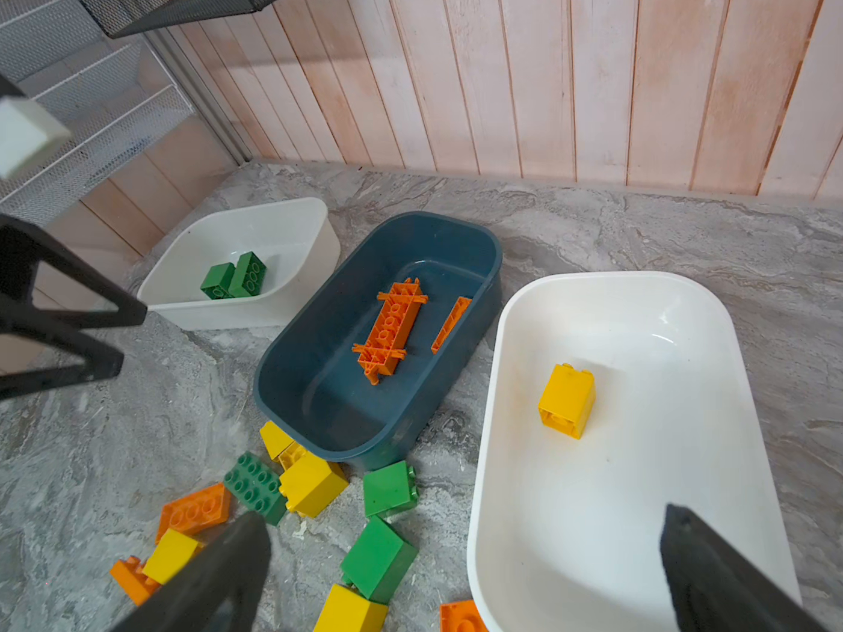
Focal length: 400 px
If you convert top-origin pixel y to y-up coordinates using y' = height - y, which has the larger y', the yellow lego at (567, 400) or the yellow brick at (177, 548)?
the yellow lego
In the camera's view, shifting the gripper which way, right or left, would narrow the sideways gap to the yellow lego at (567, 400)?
right
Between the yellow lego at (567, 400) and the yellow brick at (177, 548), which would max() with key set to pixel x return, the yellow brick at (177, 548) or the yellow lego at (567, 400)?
the yellow lego
